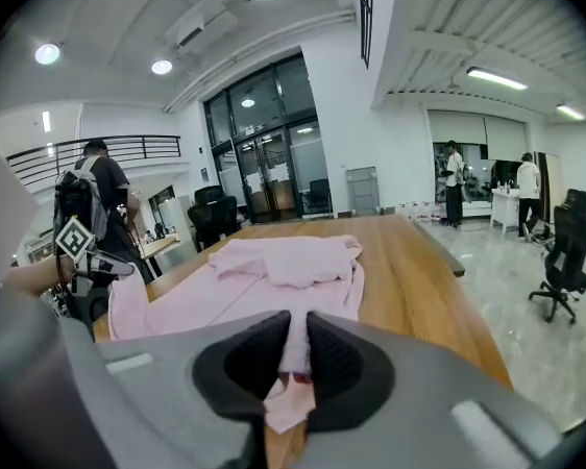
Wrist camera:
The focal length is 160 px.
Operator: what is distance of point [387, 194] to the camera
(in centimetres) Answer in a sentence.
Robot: The distance between the lens and point [387, 194] is 309cm.
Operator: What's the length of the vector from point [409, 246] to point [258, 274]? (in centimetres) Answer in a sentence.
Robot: The distance of point [409, 246] from point [258, 274] is about 47cm.
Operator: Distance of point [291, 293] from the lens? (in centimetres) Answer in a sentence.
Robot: The distance between the camera and point [291, 293] comes out to 34cm.
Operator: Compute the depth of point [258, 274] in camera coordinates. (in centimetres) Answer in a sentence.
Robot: Point [258, 274] lies at roughly 44cm from the camera.
